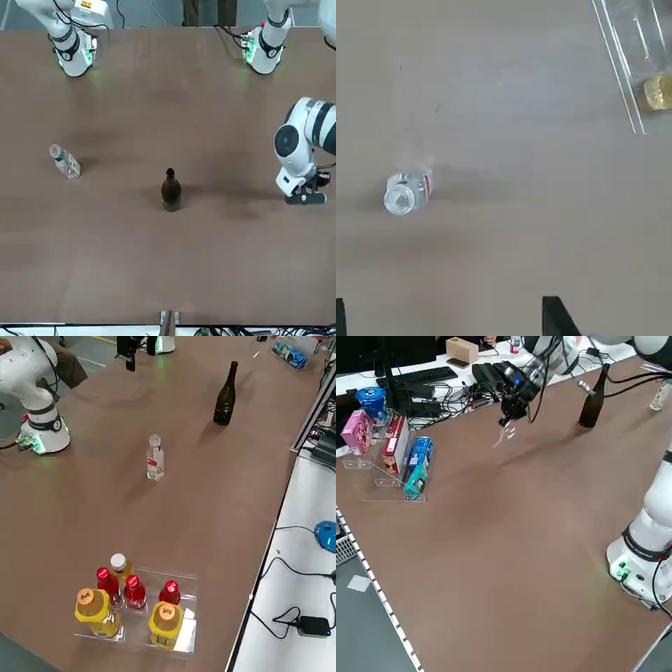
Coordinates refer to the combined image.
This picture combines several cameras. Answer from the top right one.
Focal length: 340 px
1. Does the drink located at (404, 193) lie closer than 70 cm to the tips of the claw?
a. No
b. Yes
b. Yes
